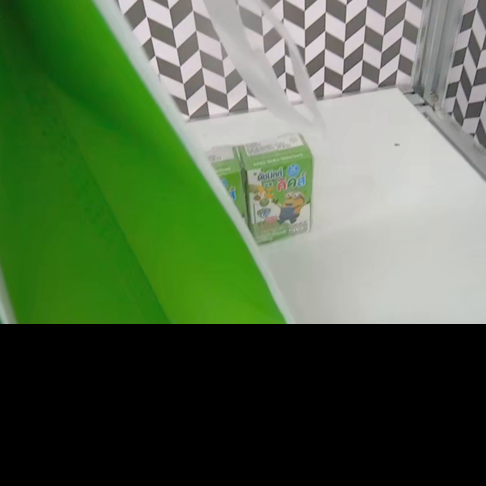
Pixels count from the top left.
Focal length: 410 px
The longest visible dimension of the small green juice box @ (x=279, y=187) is 75 millimeters.
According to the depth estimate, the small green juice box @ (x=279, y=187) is 302 millimeters from the camera.
